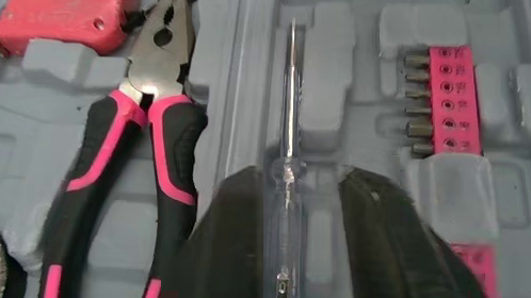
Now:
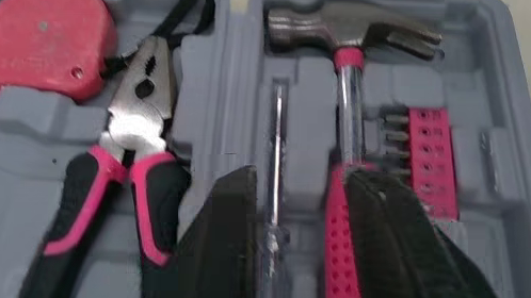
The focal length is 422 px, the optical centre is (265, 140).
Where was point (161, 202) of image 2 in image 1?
[177, 141]
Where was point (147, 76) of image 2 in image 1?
[165, 25]
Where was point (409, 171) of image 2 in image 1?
[430, 110]
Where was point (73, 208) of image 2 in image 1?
[93, 146]
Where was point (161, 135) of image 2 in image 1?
[178, 79]
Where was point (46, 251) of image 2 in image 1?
[68, 188]
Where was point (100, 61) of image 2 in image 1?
[121, 13]
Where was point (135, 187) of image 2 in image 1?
[153, 127]
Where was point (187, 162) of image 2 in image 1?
[203, 105]
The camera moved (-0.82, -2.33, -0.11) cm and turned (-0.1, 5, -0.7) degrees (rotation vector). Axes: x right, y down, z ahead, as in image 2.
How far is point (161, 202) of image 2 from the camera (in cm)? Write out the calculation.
Same point in image 1: (177, 141)
Lens distortion: small
Without the rotation = (177, 141) rotated by (0.1, -5, 0.7) degrees = (138, 139)
Shift in y = 139 − 202 = -63 px
Pixels from centre = 139 − 140 = -1 px
Depth = (focal length × move down − pixels from centre × move ahead) ÷ shift = (422 × (-2.33) − (-1) × (-0.11)) ÷ (-63) = (-983.26 − 0.11) ÷ (-63) = -983.37 ÷ (-63) = 15.6 cm
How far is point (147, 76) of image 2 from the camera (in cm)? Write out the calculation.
Same point in image 1: (165, 25)
Lens distortion: small
Without the rotation = (165, 25) rotated by (0.1, -5, 0.7) degrees = (127, 20)
Shift in y = 20 − 76 = -56 px
Pixels from centre = 20 − 140 = -120 px
Depth = (focal length × move down − pixels from centre × move ahead) ÷ shift = (422 × (-2.33) − (-120) × (-0.11)) ÷ (-56) = (-983.26 − 13.2) ÷ (-56) = -996.46 ÷ (-56) = 17.8 cm
